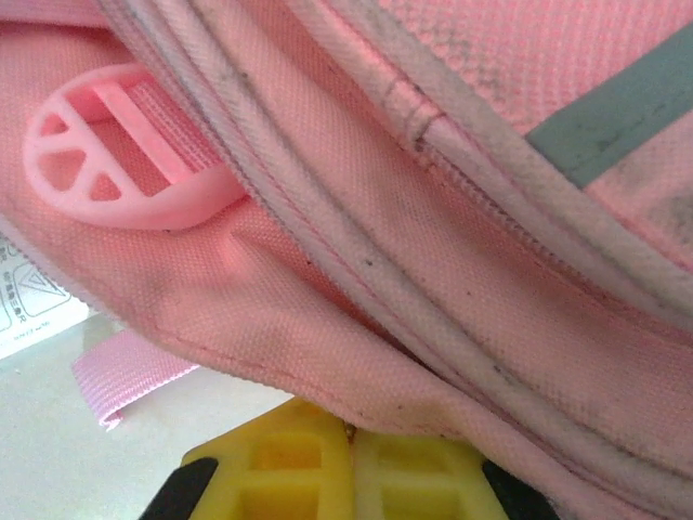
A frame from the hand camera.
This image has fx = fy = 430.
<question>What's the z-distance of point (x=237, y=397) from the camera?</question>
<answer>About 17.3 centimetres from the camera.</answer>
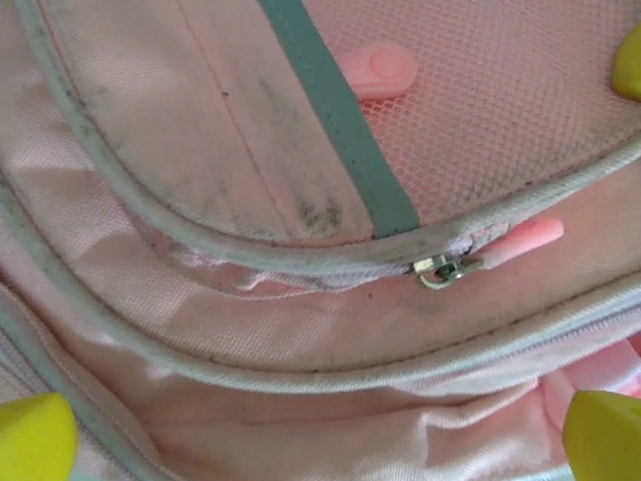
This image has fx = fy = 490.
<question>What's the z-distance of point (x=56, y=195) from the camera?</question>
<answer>About 11.9 centimetres from the camera.</answer>
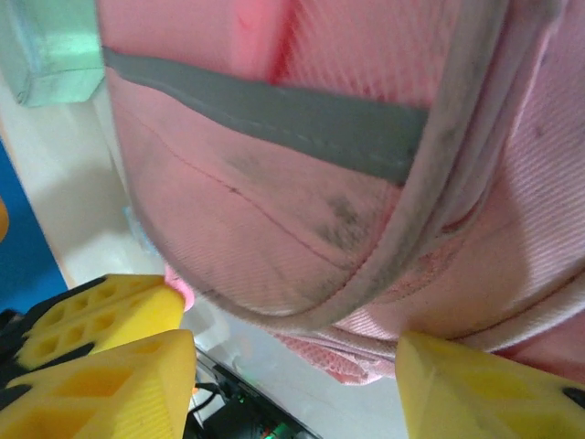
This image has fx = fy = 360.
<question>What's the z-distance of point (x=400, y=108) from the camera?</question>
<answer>About 5.1 centimetres from the camera.</answer>
